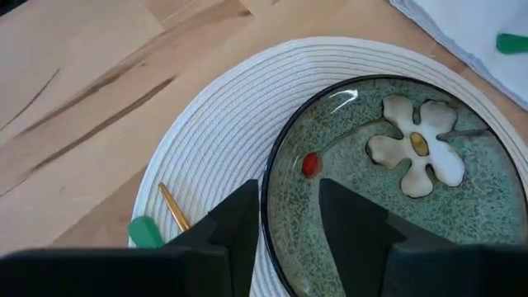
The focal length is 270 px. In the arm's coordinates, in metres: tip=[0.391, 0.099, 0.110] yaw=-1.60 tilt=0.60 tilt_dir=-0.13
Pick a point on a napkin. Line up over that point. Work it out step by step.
Napkin: at (464, 23)
Going straight down, the gripper lands at: (267, 202)
Gap right in the picture ≈ 0.196 m
Gap up in the picture ≈ 0.175 m
Picture right, in the arm's axes = (cos(yaw), sin(yaw)) = (cos(-1.60), sin(-1.60)) = (-0.029, -1.000)
Picture up, in the arm's axes = (-sin(yaw), cos(yaw)) = (1.000, -0.029)
Move = gap right × picture right + gap up × picture up = 0.196 × (-0.029, -1.000) + 0.175 × (1.000, -0.029) = (0.169, -0.201) m
Goal = tip + move = (0.391, 0.099) + (0.169, -0.201) = (0.560, -0.102) m
Length of the move = √(0.169² + (-0.201)²) = 0.263 m
Lined up before moving (within 0.02 m)? 0.263 ≥ 0.02, so no
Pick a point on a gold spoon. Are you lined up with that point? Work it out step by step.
Gold spoon: at (175, 209)
Going straight down, the gripper lands at: (267, 202)
Gap right in the picture ≈ -0.072 m
Gap up in the picture ≈ -0.005 m
Picture right, in the arm's axes = (cos(yaw), sin(yaw)) = (cos(-1.60), sin(-1.60)) = (-0.029, -1.000)
Picture up, in the arm's axes = (-sin(yaw), cos(yaw)) = (1.000, -0.029)
Move = gap right × picture right + gap up × picture up = -0.072 × (-0.029, -1.000) + (-0.005) × (1.000, -0.029) = (-0.003, 0.072) m
Goal = tip + move = (0.391, 0.099) + (-0.003, 0.072) = (0.388, 0.171) m
Length of the move = √((-0.003)² + 0.072²) = 0.072 m
Lined up (within 0.02 m)? 0.072 ≥ 0.02, so no
